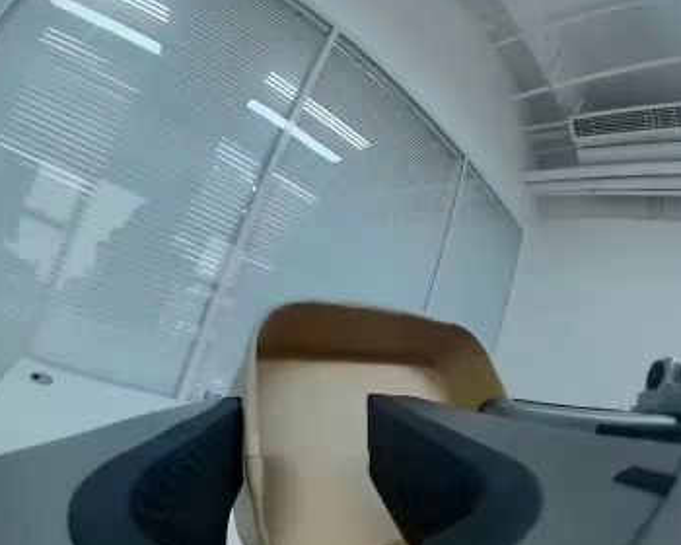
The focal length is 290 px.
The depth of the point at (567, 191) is 2.05 m.
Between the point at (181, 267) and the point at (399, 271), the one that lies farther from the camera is the point at (399, 271).
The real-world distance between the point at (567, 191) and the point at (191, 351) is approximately 2.74 m.
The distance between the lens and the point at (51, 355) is 0.62 m.
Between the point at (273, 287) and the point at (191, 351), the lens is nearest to the point at (191, 351).
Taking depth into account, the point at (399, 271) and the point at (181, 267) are 0.97 m apart.
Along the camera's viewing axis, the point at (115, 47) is 0.61 m out.
